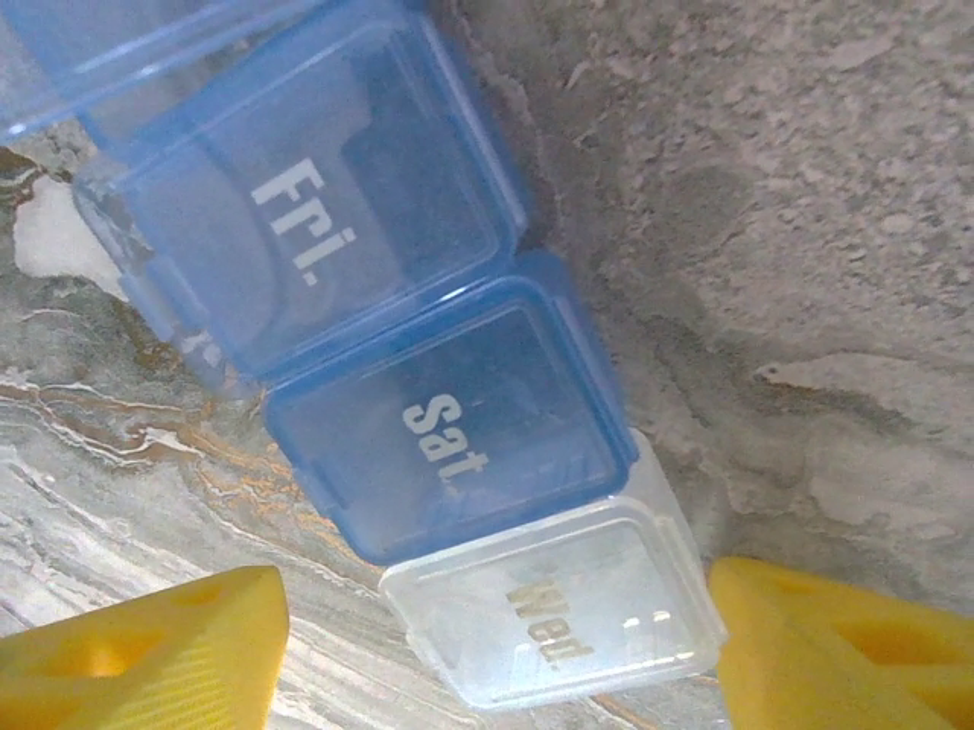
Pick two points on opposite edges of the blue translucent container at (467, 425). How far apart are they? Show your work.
Actual size ≈ 2.9 cm
Opposite edges: (405, 326), (512, 525)
Apparent size = √((512 - 405)² + (525 - 326)²) = 226 px
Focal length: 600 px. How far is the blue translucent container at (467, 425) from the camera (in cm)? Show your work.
Depth = focal length · actual size / apparent size = 600 · 2.9 / 226 = 7.7 cm
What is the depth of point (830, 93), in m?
0.068
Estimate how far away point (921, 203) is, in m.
0.071
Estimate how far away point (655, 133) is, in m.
0.073
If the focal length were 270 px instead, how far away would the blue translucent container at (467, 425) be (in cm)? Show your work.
Depth = focal length · actual size / apparent size = 270 · 2.9 / 226 = 3.5 cm
